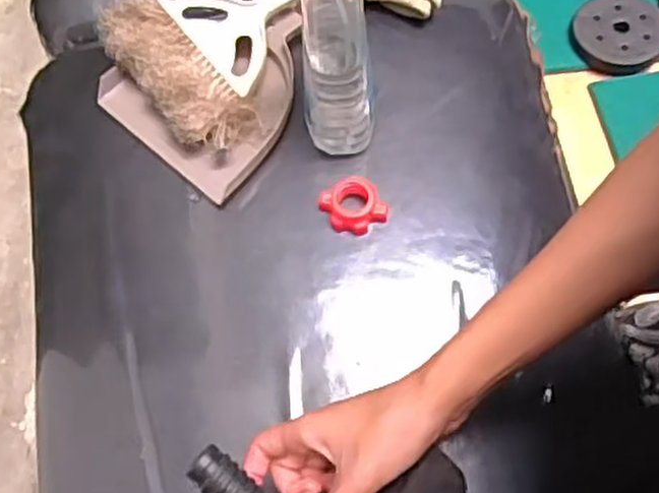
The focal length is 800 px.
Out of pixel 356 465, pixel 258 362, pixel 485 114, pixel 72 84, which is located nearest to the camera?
pixel 356 465

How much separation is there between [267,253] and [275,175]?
0.066 meters

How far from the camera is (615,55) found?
1379 millimetres

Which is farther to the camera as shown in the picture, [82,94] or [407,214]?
[82,94]

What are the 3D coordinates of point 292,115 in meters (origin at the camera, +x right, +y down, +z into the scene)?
(-0.029, -0.106, 0.634)

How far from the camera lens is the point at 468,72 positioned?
64.6 centimetres

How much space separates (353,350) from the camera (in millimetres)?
567

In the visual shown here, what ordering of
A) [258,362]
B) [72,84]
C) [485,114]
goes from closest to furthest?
[258,362]
[485,114]
[72,84]

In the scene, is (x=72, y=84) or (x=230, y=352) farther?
(x=72, y=84)

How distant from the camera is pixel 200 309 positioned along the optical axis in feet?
1.885

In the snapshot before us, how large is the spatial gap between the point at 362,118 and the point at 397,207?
0.071 metres

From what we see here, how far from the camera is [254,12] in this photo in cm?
64.7

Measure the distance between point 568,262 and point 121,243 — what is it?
0.353 meters

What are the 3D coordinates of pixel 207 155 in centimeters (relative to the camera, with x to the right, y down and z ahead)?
(-9.2, -7.1, 60.6)

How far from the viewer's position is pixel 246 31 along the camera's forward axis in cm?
64.4

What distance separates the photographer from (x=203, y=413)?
56.2cm

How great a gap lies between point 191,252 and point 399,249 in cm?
15.2

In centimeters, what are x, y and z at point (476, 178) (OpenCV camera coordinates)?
(11.2, -5.3, 59.8)

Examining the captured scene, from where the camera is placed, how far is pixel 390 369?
560mm

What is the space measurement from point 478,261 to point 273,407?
0.592ft

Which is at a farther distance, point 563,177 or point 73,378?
point 563,177

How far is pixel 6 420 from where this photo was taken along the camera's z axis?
117.4 centimetres

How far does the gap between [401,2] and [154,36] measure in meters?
0.206
